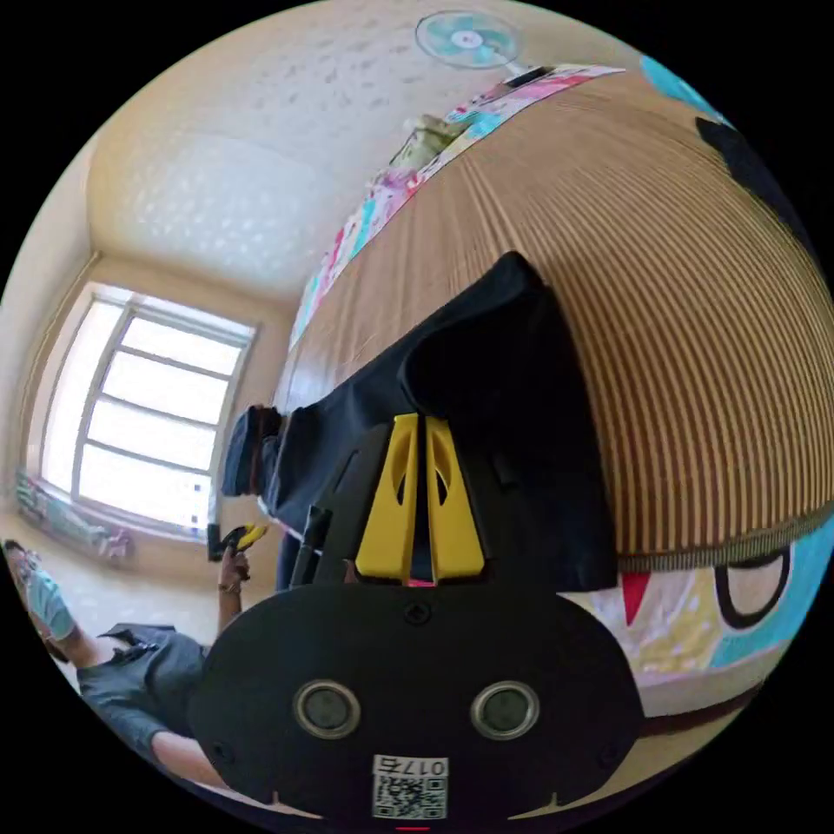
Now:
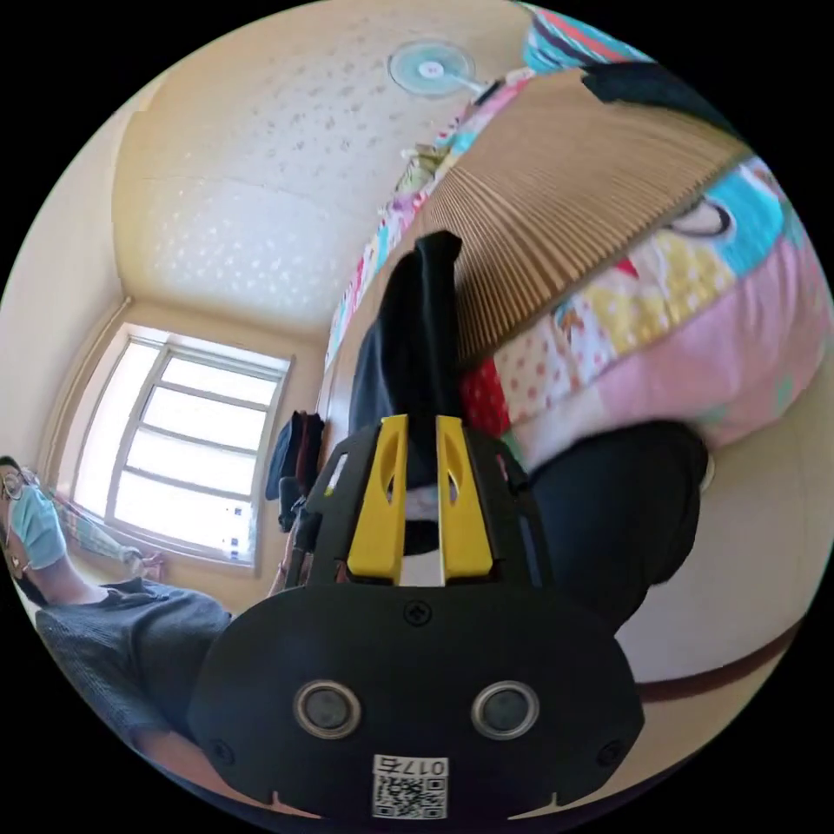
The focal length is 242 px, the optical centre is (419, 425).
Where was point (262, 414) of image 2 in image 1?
[224, 384]
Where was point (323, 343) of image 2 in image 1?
[291, 313]
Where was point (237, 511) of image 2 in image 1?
[197, 487]
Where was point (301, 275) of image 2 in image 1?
[275, 239]
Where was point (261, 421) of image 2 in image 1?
[223, 392]
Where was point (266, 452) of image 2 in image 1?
[226, 425]
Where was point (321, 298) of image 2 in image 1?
[295, 264]
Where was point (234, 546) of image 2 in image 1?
[194, 523]
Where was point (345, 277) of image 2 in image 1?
[321, 247]
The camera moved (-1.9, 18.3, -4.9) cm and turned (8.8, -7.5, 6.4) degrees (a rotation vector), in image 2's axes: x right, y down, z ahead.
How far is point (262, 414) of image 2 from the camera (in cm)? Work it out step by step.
Match in image 1: (224, 384)
Lens distortion: too large to triangulate
Depth by eye ~ 175.3 cm
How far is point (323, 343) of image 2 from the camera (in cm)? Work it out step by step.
Match in image 1: (291, 313)
Lens distortion: too large to triangulate
Depth by eye ~ 201.8 cm
